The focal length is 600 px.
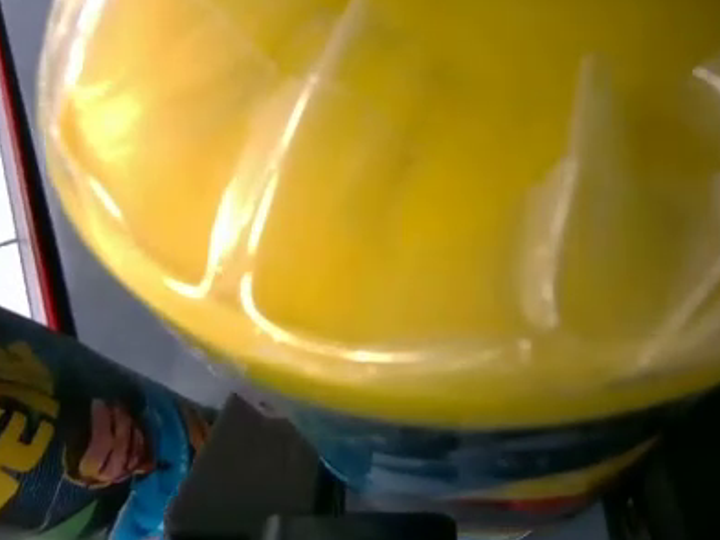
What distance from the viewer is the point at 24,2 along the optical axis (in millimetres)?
446

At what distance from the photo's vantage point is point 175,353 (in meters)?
0.280

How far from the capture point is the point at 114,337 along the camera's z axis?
0.291 meters

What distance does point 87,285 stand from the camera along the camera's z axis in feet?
1.013
